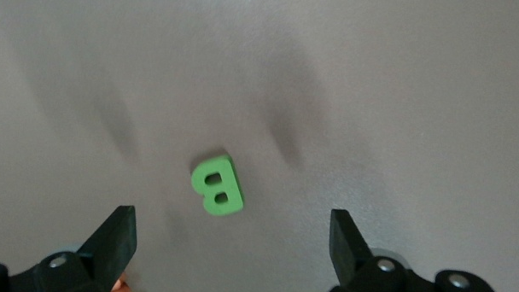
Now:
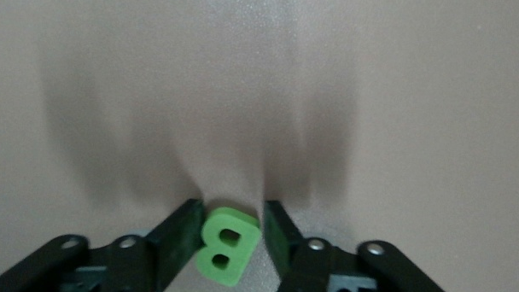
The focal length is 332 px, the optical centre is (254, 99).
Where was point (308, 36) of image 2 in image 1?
[234, 9]
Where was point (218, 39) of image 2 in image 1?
[171, 39]
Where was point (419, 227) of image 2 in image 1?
[380, 120]
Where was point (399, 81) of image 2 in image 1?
[317, 15]
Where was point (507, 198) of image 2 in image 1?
[440, 71]
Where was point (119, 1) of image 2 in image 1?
[92, 40]
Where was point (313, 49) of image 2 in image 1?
[242, 17]
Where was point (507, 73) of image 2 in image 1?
out of view
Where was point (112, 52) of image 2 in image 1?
[101, 79]
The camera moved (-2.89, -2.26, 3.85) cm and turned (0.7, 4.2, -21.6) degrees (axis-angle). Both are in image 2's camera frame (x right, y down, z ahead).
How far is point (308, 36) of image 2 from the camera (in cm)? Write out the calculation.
Same point in image 1: (234, 9)
Lens distortion: small
With the camera's turn undone = (234, 9) rotated by (-0.7, -4.2, 21.6) degrees = (244, 7)
Shift in x = 244 - 308 = -64 px
Pixels from centre = 244 - 254 = -10 px
Depth = (focal length * move right - pixels from centre * move ahead) / shift = (332 * (-2.89) - (-10) * 3.85) / (-64) = (-959.48 - (-38.5)) / (-64) = -920.98 / (-64) = 14.4 cm
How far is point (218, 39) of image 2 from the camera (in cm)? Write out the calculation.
Same point in image 1: (171, 39)
Lens distortion: small
With the camera's turn undone = (171, 39) rotated by (-0.7, -4.2, 21.6) degrees = (173, 11)
Shift in x = 173 - 218 = -45 px
Pixels from centre = 173 - 254 = -81 px
Depth = (focal length * move right - pixels from centre * move ahead) / shift = (332 * (-2.89) - (-81) * 3.85) / (-45) = (-959.48 - (-311.85)) / (-45) = -647.63 / (-45) = 14.4 cm
